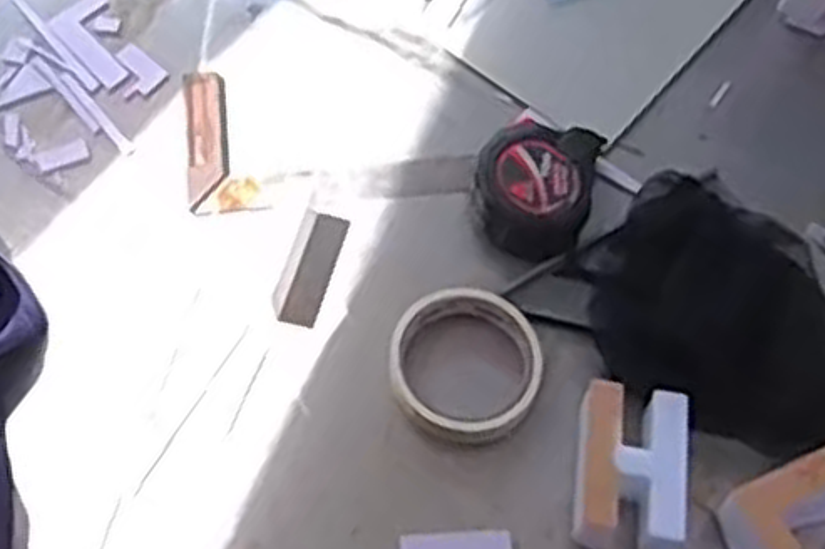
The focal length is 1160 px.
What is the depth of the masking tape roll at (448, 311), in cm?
70.4
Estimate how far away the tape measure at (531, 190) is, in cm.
76.0
